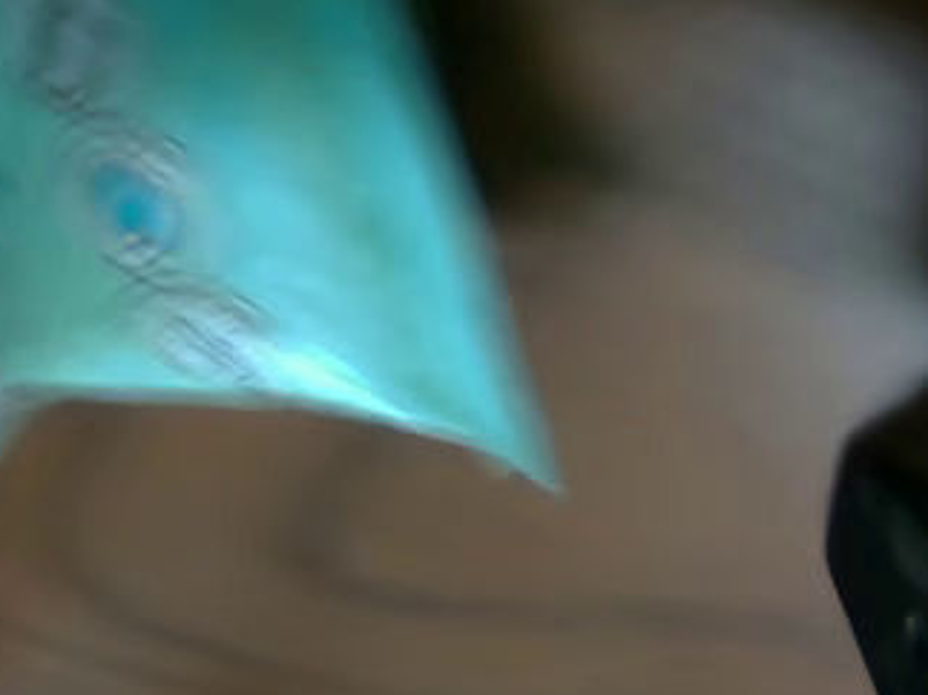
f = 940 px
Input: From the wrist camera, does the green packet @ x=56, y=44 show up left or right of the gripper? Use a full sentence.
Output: Horizontally, the green packet @ x=56, y=44 is offset from the gripper to the left.
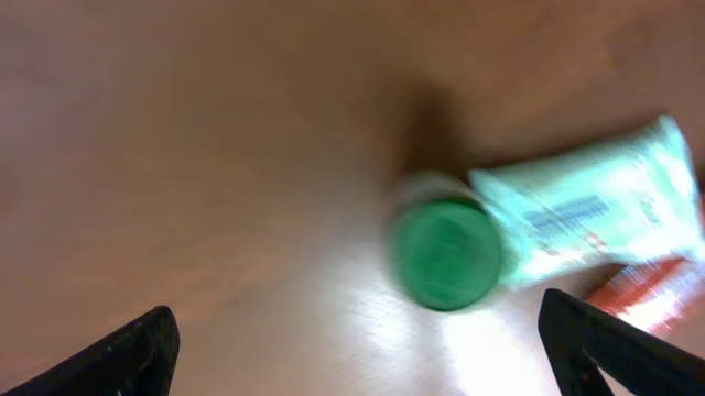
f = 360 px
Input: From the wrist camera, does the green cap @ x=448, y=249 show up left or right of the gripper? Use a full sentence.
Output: Horizontally, the green cap @ x=448, y=249 is offset from the gripper to the right.
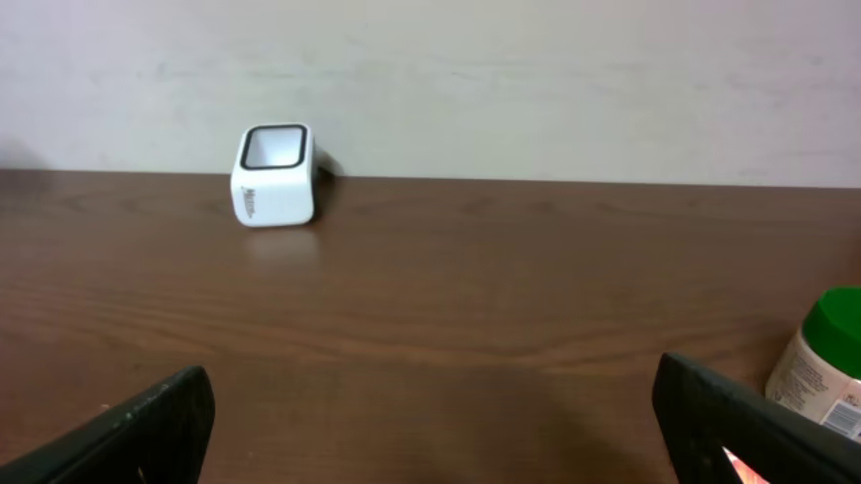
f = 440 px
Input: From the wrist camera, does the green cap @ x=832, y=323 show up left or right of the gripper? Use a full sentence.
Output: Horizontally, the green cap @ x=832, y=323 is offset from the gripper to the right.
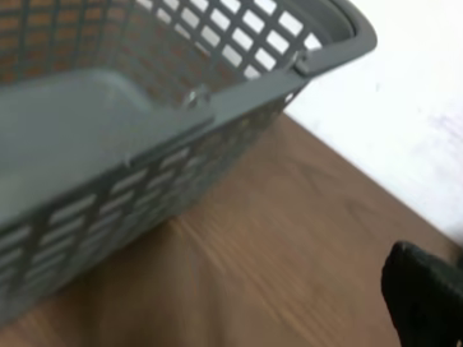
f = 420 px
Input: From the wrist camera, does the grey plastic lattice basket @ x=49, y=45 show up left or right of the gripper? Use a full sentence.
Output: Horizontally, the grey plastic lattice basket @ x=49, y=45 is offset from the gripper to the left.
